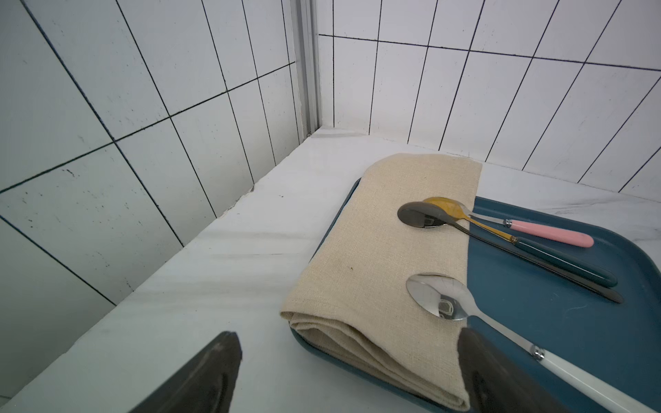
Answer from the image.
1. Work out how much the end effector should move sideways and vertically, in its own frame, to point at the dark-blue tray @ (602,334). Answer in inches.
right: 8.5 in, down: 3.4 in
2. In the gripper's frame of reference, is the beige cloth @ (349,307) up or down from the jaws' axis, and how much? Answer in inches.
down: 2.1 in
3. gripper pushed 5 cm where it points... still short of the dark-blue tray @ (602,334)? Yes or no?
yes
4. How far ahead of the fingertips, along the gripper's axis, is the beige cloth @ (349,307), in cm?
6.0 cm
